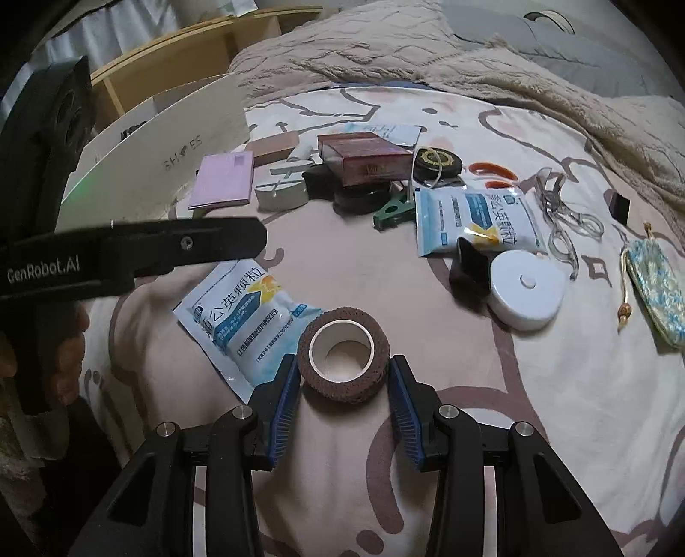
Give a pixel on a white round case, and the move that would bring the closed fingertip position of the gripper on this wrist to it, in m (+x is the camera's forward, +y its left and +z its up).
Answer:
(527, 291), offset (-0.003, -0.104, 0.038)

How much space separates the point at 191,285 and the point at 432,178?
218 millimetres

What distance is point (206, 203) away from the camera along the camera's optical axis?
0.226 m

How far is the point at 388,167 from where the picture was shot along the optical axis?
0.177 m

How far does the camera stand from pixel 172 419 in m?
0.127

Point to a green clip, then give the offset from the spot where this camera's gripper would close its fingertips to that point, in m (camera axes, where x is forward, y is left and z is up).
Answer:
[392, 212], offset (0.053, -0.033, 0.096)

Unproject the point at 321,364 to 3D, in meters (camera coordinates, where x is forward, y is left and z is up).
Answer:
(0.129, 0.011, -0.034)

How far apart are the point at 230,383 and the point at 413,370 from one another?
0.101m

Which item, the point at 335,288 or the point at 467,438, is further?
the point at 335,288

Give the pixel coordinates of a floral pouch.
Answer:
(655, 291)

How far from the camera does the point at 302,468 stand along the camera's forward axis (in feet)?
0.348

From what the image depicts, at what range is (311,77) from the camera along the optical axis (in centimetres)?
43.9

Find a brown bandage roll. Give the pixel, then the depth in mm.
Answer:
(343, 364), 134 mm

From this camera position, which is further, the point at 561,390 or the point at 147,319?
the point at 147,319

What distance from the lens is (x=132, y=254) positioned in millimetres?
55

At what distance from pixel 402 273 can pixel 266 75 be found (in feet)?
1.861

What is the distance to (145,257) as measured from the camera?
2.37 inches

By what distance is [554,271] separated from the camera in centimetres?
12.9

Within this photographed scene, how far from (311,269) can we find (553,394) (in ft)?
0.552

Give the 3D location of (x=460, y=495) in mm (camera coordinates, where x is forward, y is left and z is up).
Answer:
(45, -27, -47)

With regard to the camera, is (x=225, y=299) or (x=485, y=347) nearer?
(x=485, y=347)
